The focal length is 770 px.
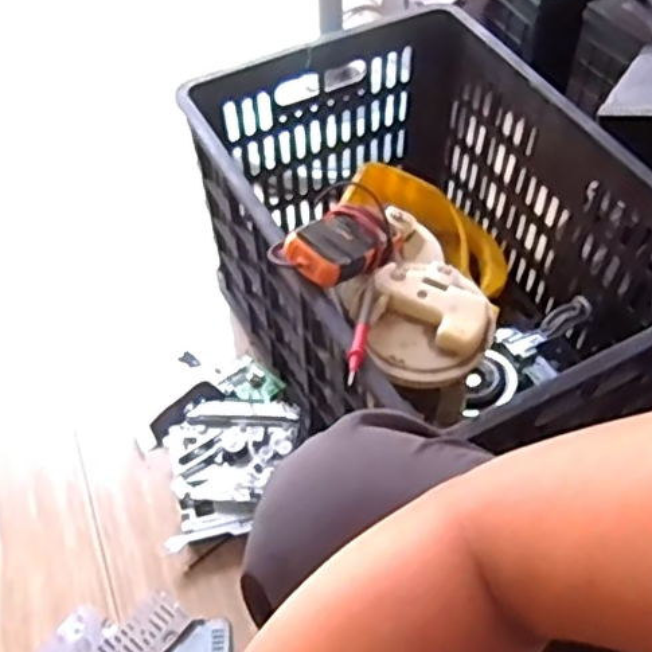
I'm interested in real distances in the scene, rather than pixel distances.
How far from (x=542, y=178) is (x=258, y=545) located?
59.7 cm

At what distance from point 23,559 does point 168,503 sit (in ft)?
0.515

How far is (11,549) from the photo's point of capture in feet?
2.633

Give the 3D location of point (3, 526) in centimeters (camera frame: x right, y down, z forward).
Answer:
(-34.7, 21.6, 82.4)

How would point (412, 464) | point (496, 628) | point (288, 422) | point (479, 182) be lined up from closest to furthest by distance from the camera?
point (496, 628) < point (412, 464) < point (288, 422) < point (479, 182)

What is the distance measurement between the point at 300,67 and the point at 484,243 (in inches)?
12.07

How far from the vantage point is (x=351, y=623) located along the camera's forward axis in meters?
0.318

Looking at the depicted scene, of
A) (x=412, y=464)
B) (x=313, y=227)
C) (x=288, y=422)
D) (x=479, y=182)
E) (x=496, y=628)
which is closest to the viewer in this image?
(x=496, y=628)

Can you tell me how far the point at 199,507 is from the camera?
78.6cm

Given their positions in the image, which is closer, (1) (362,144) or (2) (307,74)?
(2) (307,74)

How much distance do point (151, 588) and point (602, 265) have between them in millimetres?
570

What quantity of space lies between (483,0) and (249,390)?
2.421 ft

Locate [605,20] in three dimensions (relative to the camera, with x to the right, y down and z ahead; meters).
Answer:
(0.375, -0.408, 1.040)

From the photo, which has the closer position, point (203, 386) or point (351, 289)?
point (351, 289)

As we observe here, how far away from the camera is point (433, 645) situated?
30.8 cm

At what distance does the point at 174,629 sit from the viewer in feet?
2.401

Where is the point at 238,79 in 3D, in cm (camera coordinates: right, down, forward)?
(-9.5, -26.6, 84.6)

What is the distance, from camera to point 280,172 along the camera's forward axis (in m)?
0.945

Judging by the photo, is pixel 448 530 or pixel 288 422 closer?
pixel 448 530

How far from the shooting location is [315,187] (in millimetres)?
1025

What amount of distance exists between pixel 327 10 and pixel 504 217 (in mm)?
372

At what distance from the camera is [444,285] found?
64.8 centimetres

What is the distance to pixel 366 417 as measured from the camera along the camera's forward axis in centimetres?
46.4
